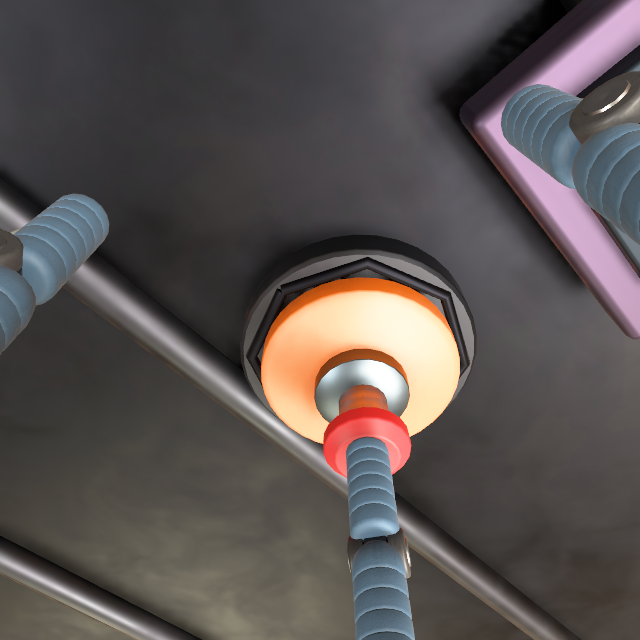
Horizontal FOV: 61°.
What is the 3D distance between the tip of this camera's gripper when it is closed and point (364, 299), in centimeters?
7.3

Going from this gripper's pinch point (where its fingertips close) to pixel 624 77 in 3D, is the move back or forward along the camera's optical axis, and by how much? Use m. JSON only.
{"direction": "back", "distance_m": 0.066}

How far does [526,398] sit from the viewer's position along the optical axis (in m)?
0.312

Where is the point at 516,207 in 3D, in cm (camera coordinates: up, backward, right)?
(5.2, -25.2, 9.1)

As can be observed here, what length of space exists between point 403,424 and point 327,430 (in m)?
0.031

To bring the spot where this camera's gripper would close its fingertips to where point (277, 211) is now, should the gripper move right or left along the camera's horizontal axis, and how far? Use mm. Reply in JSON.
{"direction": "left", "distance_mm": 21}

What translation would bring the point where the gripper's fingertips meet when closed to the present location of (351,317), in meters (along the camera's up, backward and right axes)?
(-0.010, -0.073, 0.013)

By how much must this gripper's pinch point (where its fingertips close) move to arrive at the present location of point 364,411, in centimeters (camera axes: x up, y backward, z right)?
(-4.7, -4.9, 1.6)

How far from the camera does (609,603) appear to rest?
42.1 centimetres

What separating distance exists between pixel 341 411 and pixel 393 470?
33 mm

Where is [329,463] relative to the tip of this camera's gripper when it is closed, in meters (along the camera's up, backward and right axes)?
(-0.070, -0.057, 0.003)

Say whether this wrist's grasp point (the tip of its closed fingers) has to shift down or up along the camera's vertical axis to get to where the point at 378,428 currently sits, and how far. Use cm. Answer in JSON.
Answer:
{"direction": "down", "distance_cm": 5.3}

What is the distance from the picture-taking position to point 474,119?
0.194 m

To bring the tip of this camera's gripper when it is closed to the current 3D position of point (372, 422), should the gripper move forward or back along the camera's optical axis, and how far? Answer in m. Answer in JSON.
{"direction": "forward", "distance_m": 0.046}

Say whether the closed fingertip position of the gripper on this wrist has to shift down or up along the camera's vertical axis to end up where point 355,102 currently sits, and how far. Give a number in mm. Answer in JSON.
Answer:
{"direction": "up", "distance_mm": 80}

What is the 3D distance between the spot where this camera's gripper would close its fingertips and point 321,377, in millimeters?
86

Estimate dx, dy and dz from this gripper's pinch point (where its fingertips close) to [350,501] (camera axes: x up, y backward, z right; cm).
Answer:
(-7.1, -1.4, 0.9)

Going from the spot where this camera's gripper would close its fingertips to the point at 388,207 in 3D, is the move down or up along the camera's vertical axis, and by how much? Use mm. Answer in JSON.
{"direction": "up", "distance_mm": 41}

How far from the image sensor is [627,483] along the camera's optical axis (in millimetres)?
350

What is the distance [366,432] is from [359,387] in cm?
3.1
